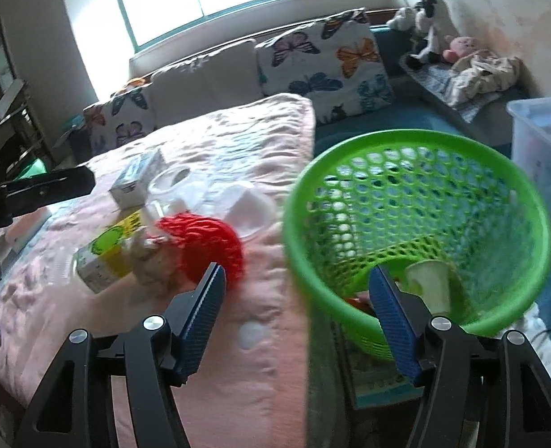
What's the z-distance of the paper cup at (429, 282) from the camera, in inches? 13.9 in
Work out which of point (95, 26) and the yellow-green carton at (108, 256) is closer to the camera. the yellow-green carton at (108, 256)
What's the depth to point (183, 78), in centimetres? 114.8 cm
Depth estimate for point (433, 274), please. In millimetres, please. 356 mm
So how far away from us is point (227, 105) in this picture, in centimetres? 116.9 cm
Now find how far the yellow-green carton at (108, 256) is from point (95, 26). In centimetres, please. 211.5 cm
